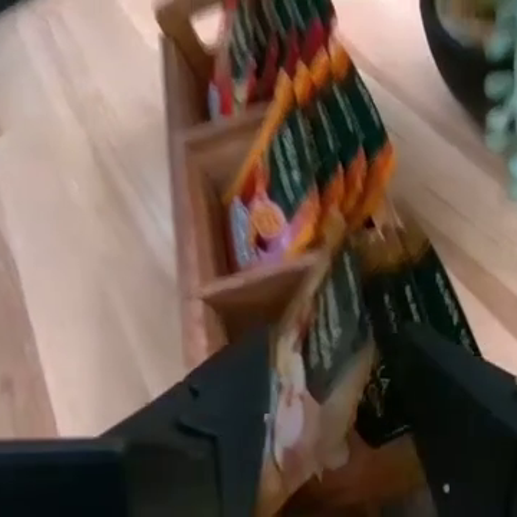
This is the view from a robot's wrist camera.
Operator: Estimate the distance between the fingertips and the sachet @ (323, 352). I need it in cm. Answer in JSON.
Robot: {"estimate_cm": 1.5}
